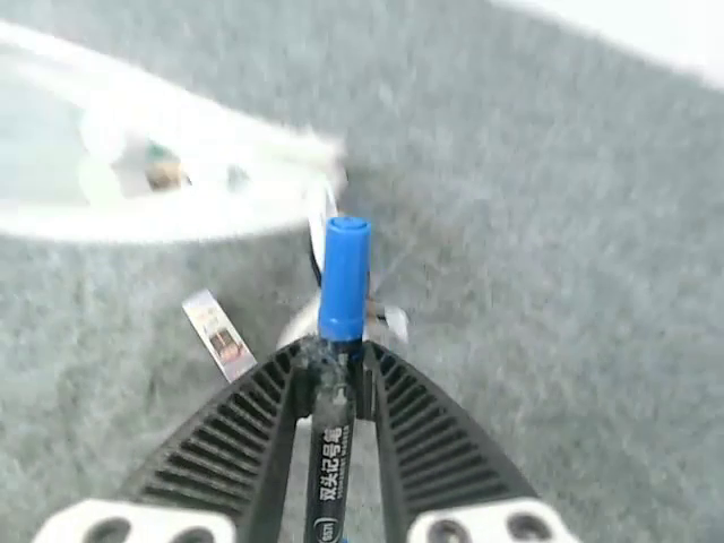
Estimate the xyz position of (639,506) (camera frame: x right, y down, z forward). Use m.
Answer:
(0.138, 0.121, 0.264)

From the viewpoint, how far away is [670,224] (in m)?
0.360

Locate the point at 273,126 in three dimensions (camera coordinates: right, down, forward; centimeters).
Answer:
(-7.8, -11.5, 40.3)

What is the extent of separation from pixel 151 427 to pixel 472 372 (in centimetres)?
17.9

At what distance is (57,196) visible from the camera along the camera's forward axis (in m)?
0.359

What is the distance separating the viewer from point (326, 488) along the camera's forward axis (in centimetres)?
12.9

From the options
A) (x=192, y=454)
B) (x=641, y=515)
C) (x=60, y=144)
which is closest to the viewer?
(x=192, y=454)

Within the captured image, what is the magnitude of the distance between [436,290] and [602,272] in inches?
4.45

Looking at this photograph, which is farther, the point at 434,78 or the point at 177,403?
the point at 434,78

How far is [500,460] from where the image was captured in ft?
0.291

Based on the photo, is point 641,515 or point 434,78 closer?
point 641,515

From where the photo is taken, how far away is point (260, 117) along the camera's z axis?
1.337 ft

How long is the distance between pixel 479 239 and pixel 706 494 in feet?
0.632

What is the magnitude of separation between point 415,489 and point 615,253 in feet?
1.017

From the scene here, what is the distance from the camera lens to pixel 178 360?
0.967ft

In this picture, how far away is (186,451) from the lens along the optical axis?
3.46 inches

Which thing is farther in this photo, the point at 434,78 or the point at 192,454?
the point at 434,78

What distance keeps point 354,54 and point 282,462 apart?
415 millimetres

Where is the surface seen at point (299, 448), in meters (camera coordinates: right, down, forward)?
(-0.035, 0.085, 0.247)

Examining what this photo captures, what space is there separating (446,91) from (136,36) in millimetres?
280

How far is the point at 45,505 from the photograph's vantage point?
0.835 ft

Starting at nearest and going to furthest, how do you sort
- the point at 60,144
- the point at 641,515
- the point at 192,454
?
the point at 192,454 < the point at 641,515 < the point at 60,144

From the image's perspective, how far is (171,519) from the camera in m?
0.072
